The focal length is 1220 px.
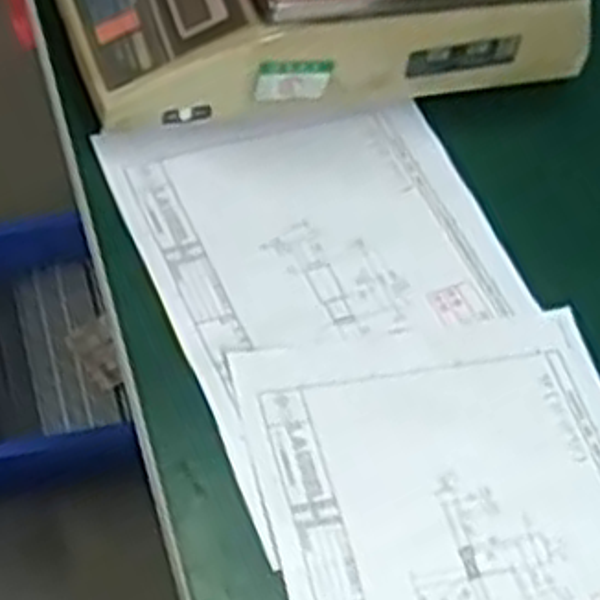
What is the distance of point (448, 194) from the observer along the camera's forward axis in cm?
75.4

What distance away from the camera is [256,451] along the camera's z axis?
633 mm

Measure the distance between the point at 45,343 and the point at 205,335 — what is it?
2.529 ft

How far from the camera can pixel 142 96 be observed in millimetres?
697

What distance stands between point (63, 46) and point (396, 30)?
21.4 centimetres

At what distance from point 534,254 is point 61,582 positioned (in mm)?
642

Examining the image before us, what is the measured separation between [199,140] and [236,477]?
226 mm

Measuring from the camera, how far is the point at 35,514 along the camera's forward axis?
1275mm

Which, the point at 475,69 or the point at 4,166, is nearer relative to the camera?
the point at 475,69

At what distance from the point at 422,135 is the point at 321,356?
17.7 centimetres

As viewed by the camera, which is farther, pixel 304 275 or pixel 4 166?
pixel 4 166

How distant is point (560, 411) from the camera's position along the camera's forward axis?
678 mm

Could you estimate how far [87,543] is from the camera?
1235 millimetres

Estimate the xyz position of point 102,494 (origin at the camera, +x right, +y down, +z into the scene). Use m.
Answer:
(-0.203, 0.198, 1.261)

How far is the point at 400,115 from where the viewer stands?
0.773m

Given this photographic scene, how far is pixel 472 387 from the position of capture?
681 millimetres

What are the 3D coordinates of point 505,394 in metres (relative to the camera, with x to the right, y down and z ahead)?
(0.112, 0.051, 0.680)

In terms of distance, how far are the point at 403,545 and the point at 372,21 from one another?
29.6 centimetres

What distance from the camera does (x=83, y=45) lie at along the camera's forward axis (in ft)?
2.383

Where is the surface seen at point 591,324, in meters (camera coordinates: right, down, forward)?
(0.190, 0.015, 0.808)
